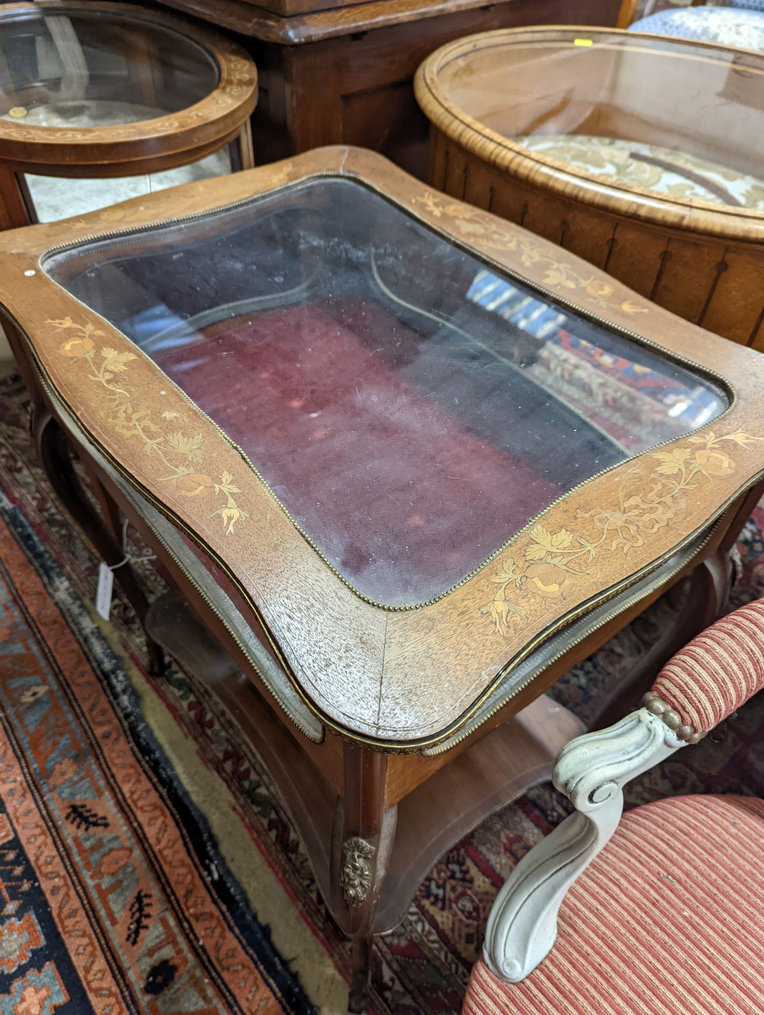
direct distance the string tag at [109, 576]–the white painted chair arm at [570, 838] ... 699 mm
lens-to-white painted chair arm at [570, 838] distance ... 618 mm
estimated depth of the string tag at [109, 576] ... 1128 mm
